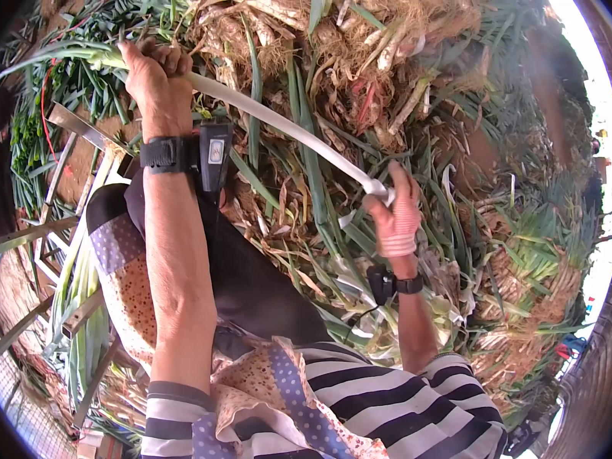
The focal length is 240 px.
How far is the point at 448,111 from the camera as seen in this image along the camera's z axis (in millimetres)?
792

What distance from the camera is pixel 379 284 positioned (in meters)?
0.36

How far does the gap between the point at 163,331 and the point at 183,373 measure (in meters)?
0.05

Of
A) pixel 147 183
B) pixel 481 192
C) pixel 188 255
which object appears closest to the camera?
pixel 147 183

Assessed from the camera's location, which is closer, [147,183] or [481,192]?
[147,183]

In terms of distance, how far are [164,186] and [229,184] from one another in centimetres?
45.5

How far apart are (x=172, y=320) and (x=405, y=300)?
0.34 meters

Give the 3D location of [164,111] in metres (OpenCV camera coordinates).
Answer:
(-0.134, -0.111, 0.172)

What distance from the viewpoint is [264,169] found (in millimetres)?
681

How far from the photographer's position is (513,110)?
72.7 cm

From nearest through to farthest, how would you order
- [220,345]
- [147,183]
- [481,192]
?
[147,183], [220,345], [481,192]

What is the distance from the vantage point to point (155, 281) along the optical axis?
0.682ft

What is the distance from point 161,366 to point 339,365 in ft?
0.65

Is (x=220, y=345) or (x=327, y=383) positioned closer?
(x=327, y=383)

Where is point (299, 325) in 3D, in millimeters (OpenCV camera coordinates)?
(-11, 151, 349)

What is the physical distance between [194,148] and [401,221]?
28.8 centimetres

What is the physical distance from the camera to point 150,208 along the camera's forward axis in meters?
0.20

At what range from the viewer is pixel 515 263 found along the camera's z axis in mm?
702

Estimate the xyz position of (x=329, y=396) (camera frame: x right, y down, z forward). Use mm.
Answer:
(21, 157, 179)

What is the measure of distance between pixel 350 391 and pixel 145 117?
328 millimetres

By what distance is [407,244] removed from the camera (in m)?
0.34

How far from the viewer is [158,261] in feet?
0.67

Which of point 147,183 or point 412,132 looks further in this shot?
point 412,132
